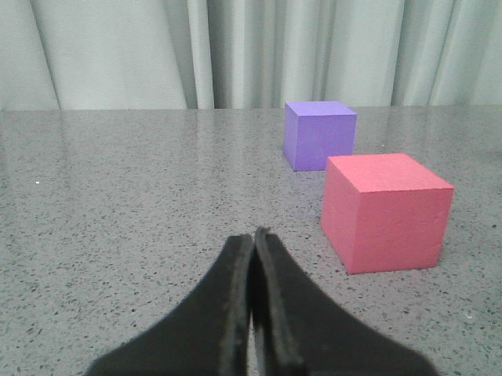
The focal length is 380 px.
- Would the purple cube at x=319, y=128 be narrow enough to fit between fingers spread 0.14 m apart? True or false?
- true
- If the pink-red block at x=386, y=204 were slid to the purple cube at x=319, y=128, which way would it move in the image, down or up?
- up
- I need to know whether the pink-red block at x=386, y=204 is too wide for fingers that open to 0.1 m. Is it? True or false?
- false
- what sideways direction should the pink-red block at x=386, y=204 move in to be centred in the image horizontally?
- left
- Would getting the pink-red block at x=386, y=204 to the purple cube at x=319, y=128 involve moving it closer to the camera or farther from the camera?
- farther
